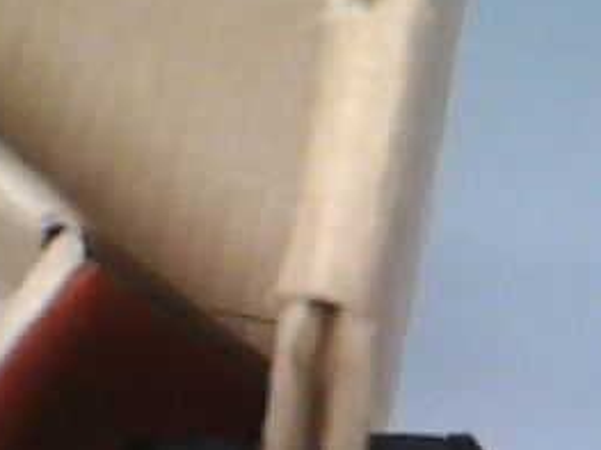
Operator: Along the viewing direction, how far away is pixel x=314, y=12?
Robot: 30.6 cm
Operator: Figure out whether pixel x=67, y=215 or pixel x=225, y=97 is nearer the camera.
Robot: Pixel x=67, y=215
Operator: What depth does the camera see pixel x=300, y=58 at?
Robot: 30.2 cm
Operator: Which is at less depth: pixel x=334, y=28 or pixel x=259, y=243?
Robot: Pixel x=334, y=28
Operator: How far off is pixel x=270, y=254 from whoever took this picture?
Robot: 27.4 cm
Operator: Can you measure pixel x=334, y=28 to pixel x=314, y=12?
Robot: 19.4 cm
